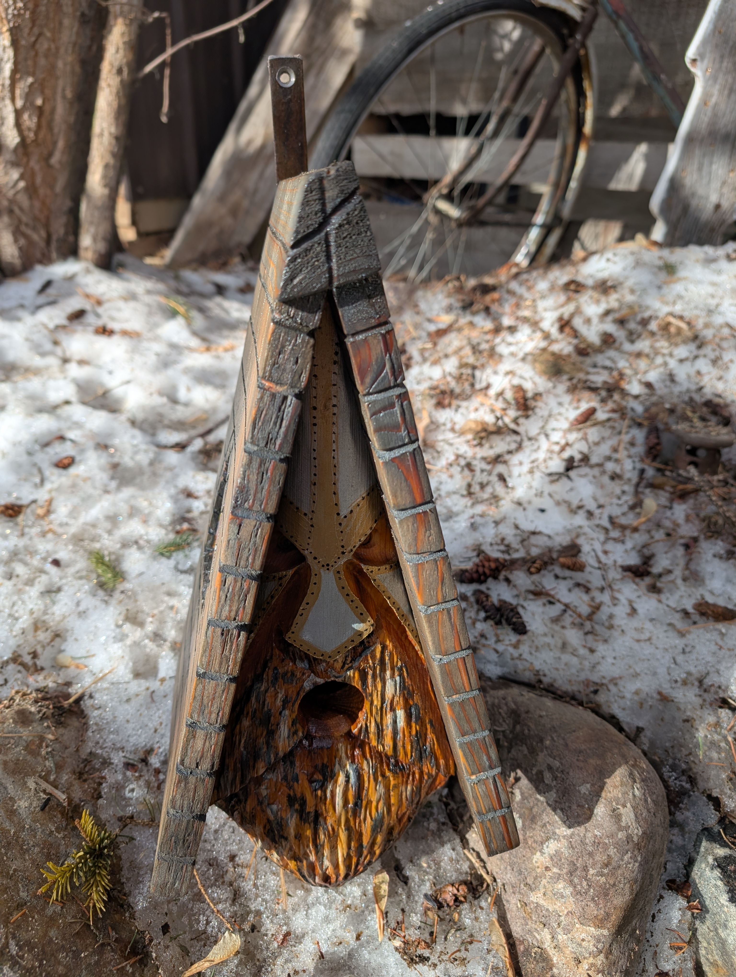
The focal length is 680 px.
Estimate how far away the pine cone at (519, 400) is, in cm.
84.0
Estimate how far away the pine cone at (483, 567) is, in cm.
51.0
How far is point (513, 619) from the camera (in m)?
0.558
